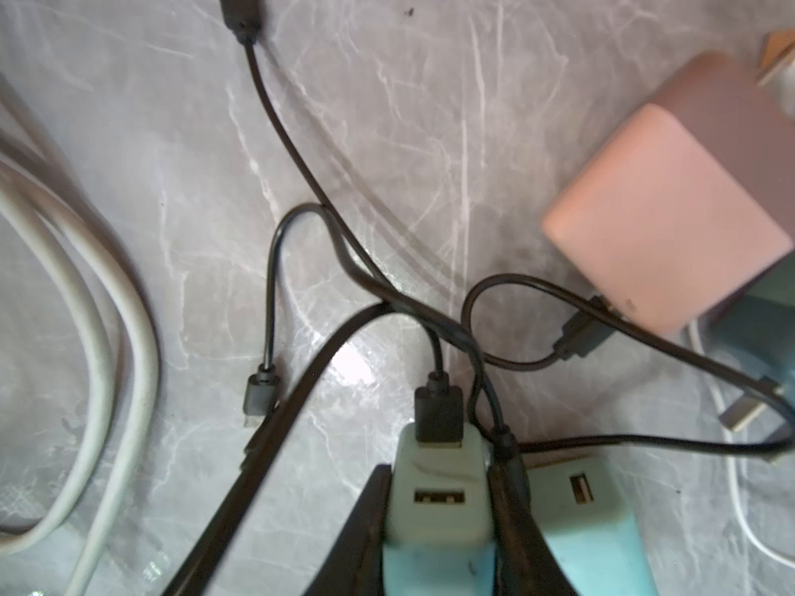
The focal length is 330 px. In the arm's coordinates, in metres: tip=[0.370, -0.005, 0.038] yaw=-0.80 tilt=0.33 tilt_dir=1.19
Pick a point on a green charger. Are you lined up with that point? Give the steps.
Green charger: at (437, 521)
Going straight down, the gripper lands at: (441, 481)
Offset right in the image ≈ 0.002 m
Offset up in the image ≈ 0.008 m, ignoring height (the point only appears below the landing spot because of the viewpoint)
Image right, in the arm's axes = (cos(yaw), sin(yaw)) = (cos(-0.80), sin(-0.80)) = (0.697, -0.717)
Image up, in the arm's axes = (-sin(yaw), cos(yaw)) = (0.717, 0.697)
Move = offset right * image right + offset up * image up = 0.002 * (0.697, -0.717) + 0.008 * (0.717, 0.697) = (0.007, 0.004) m
Target = tip + move = (0.370, -0.005) + (0.007, 0.004) = (0.377, -0.001) m
Length of the move = sqrt(0.007^2 + 0.004^2) = 0.008 m
Lined up (within 0.02 m)? 0.008 < 0.02, so yes
